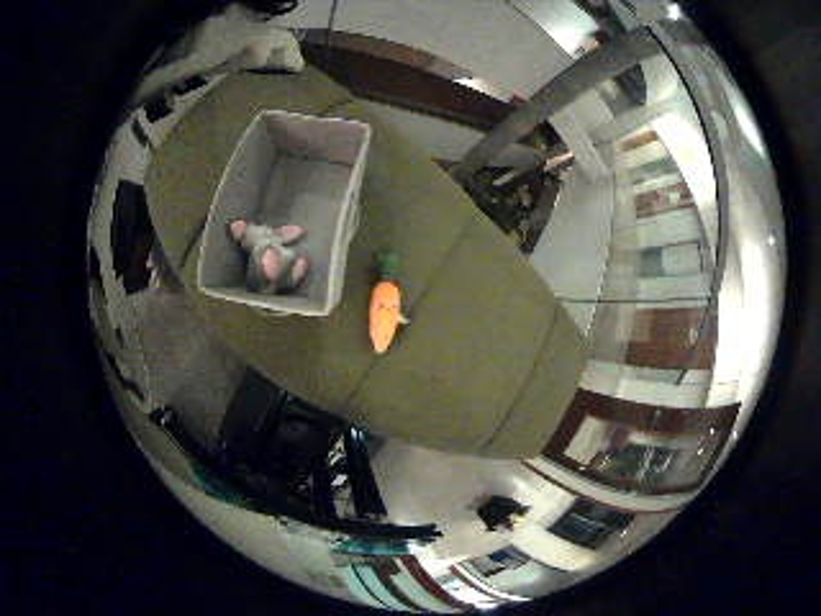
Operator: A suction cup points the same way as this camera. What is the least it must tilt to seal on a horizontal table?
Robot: 19 deg
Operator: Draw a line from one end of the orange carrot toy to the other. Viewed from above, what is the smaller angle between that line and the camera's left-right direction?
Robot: 90 deg
